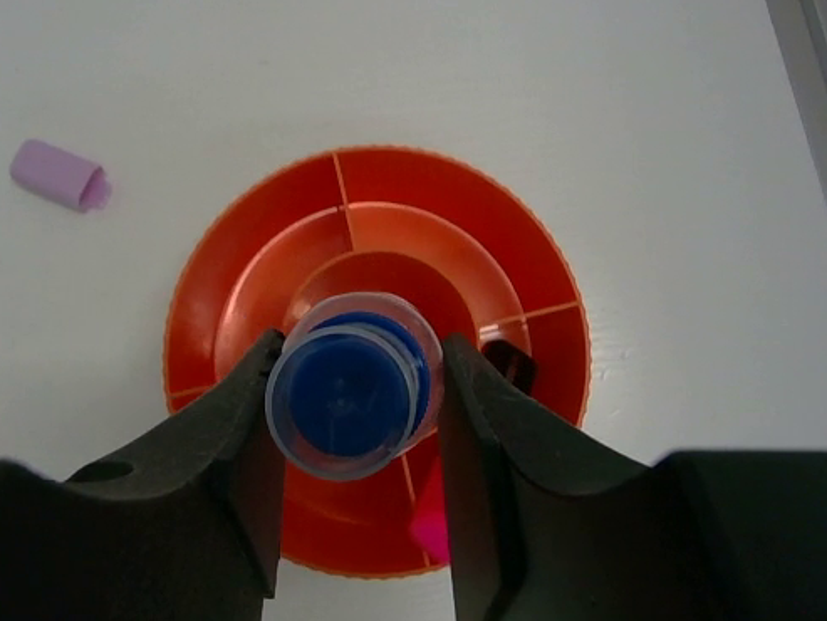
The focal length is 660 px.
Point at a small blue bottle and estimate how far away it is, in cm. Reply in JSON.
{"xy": [351, 386], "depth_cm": 10.6}
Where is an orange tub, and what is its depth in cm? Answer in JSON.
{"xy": [381, 165], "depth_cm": 24.5}
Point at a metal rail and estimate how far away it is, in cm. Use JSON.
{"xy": [817, 37], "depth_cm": 37.8}
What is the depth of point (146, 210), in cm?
32.9
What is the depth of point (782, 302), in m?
0.330
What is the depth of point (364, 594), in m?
0.296
